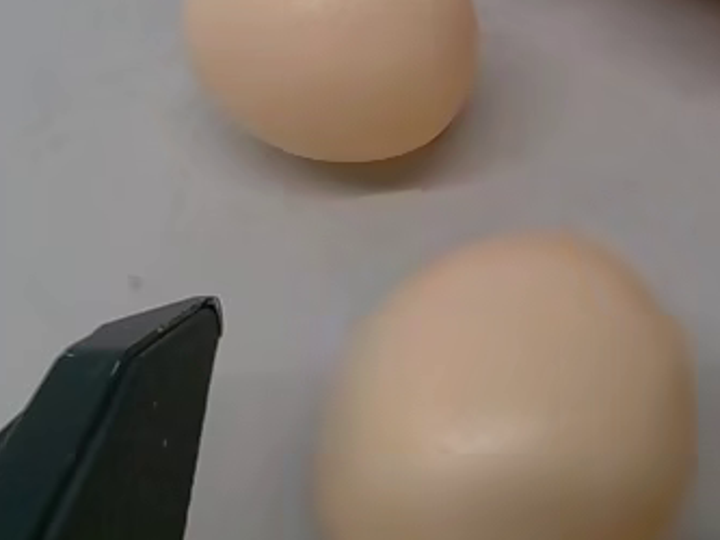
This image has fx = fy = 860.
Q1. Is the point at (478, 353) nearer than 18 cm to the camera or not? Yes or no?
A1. Yes.

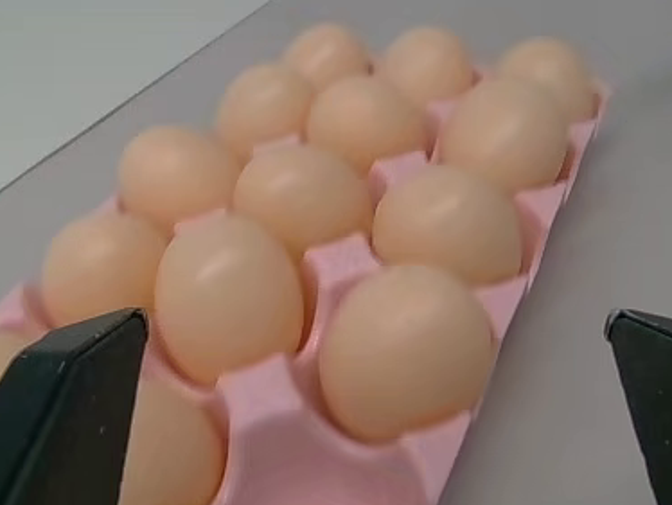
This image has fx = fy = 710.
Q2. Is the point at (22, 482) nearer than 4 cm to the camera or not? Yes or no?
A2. No.

